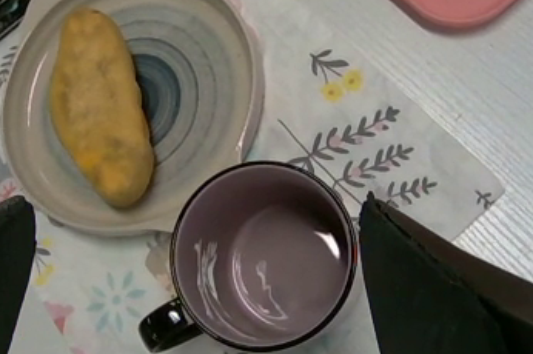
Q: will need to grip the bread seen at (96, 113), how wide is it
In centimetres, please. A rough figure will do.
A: 6 cm
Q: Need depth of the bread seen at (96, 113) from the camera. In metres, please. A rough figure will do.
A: 0.37 m
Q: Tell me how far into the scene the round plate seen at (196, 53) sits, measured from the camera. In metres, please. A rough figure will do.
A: 0.41 m
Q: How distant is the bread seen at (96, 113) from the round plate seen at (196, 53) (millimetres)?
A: 81 mm
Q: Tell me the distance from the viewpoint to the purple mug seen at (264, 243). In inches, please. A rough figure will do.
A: 14 in
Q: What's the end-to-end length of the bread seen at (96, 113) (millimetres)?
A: 129 mm
